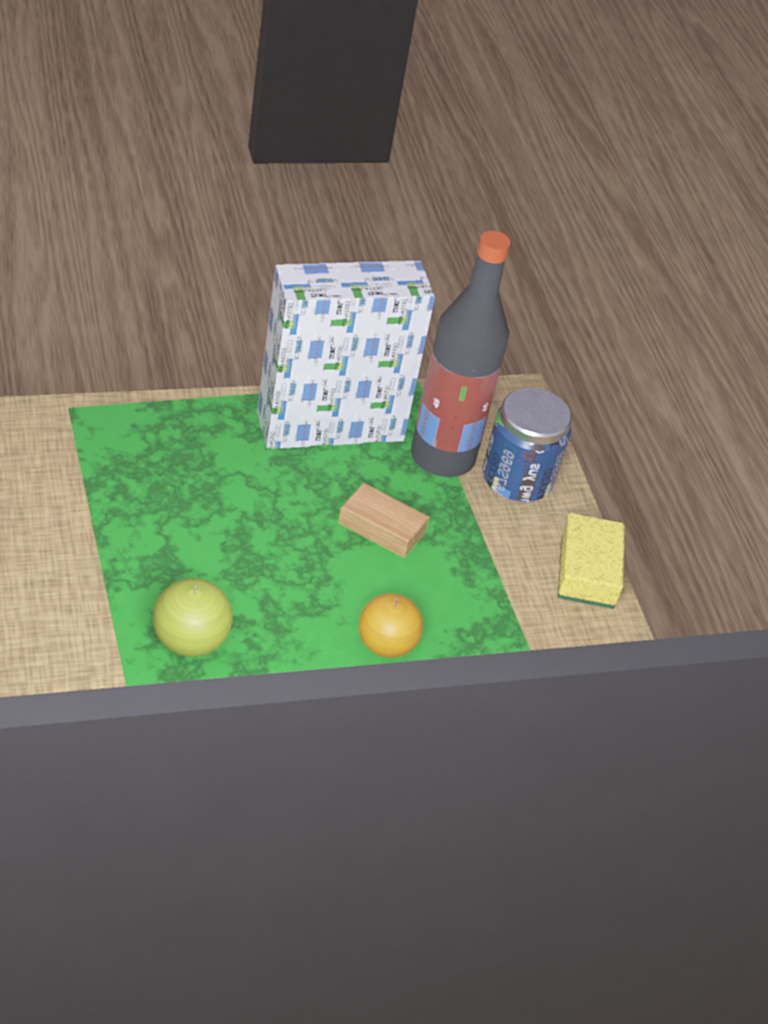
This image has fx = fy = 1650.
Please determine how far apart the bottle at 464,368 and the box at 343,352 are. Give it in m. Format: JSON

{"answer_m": 0.13}

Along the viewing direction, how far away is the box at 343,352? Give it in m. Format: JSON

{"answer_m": 1.75}

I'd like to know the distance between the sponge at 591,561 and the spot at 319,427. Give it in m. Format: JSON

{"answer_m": 0.34}

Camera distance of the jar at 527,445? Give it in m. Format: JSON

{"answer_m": 1.78}

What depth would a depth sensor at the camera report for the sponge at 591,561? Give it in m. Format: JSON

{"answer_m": 1.74}

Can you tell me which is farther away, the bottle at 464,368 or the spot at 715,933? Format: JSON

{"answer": "bottle at 464,368"}

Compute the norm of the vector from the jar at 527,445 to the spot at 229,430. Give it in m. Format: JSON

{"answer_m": 0.34}

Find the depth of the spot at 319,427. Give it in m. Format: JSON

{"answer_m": 1.83}

